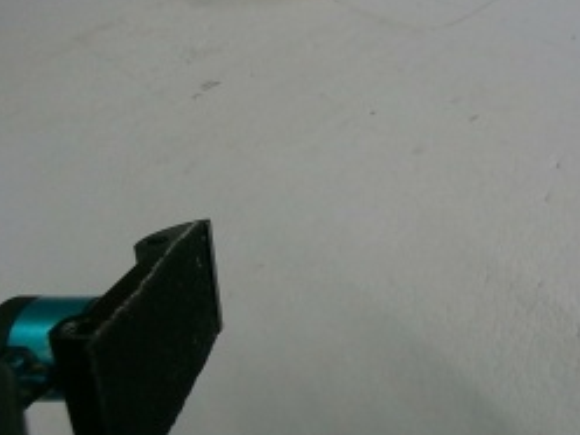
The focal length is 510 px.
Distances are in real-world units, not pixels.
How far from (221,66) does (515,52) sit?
148mm

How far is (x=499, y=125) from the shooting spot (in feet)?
0.678

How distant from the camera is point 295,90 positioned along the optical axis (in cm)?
24.4

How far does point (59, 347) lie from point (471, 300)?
0.401ft

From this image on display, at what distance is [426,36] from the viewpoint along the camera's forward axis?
10.28 inches

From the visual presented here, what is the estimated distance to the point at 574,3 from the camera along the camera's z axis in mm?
265

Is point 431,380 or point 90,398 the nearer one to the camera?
point 90,398

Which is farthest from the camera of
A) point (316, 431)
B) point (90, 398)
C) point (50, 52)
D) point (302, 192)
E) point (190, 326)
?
point (50, 52)

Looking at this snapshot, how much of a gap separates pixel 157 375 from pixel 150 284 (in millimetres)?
14

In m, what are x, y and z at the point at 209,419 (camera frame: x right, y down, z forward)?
(-0.022, 0.056, 0.144)

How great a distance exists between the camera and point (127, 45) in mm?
294

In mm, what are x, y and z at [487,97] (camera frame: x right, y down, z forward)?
(90, -55, 221)

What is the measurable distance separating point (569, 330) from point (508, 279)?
0.024 m

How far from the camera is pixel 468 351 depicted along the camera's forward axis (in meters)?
0.143

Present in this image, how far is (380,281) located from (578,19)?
0.200 metres

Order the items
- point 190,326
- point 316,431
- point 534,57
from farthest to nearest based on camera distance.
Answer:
point 534,57
point 316,431
point 190,326

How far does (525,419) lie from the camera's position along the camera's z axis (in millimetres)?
127

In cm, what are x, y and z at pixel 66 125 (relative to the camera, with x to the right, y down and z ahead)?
(-10.0, -4.2, 25.1)

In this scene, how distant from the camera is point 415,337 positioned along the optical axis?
14.9cm

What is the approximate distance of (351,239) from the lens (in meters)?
0.178

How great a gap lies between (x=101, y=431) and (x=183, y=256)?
3.2 centimetres

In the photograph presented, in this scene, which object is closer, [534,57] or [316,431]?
[316,431]

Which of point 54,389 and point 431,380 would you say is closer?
point 54,389
